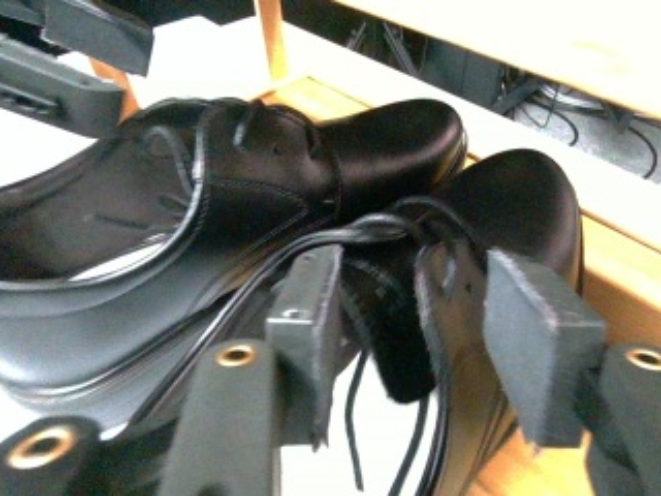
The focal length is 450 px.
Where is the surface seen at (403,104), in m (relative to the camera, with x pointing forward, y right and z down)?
(0.284, 0.047, -0.092)

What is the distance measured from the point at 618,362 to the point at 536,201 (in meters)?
0.173

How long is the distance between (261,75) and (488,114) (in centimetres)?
21.4

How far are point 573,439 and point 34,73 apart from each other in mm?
197

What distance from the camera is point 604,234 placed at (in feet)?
0.878

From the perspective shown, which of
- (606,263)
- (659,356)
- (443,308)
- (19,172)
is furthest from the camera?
(19,172)

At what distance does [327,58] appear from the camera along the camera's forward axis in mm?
447

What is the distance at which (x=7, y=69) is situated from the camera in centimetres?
16.5

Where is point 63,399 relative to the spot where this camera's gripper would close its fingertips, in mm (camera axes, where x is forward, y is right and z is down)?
(71, -121, 52)

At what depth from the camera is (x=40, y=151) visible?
0.396 metres

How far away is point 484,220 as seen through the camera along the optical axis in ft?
0.672

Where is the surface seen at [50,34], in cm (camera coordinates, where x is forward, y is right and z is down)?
(20.1, -11.8, -9.1)

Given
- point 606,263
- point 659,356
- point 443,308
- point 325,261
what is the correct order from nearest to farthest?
point 659,356, point 325,261, point 443,308, point 606,263

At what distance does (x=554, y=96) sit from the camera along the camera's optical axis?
6.575 feet

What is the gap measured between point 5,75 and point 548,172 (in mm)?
244

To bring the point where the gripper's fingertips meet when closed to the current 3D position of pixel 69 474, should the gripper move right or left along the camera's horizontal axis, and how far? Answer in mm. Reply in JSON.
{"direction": "left", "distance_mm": 47}

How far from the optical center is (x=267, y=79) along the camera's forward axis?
1.384ft

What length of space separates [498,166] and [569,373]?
0.191 m

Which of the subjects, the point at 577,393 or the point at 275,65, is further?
the point at 275,65

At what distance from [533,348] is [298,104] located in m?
0.352

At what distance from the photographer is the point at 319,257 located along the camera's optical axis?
9.5 cm

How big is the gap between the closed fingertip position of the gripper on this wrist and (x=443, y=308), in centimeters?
3.1

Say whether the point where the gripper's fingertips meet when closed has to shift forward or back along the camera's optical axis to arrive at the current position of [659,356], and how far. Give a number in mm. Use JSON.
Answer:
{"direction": "back", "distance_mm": 49}

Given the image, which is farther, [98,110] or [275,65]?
[275,65]

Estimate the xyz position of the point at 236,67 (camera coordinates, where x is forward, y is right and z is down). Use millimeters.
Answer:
(446, -90, -176)

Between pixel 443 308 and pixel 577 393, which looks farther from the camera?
pixel 443 308

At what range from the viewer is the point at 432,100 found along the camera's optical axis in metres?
0.292
